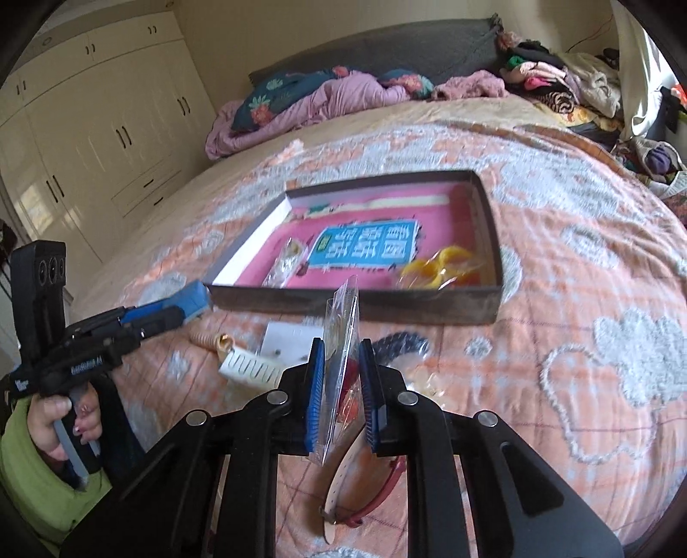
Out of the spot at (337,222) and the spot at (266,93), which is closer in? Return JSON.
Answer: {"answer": "spot at (337,222)"}
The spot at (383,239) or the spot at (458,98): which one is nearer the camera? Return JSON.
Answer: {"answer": "spot at (383,239)"}
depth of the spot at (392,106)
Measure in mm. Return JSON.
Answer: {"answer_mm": 1171}
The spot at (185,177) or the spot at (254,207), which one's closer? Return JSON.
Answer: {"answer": "spot at (254,207)"}
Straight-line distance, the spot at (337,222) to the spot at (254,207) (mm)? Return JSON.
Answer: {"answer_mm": 239}
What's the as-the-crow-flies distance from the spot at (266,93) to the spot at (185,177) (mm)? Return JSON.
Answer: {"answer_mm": 1405}
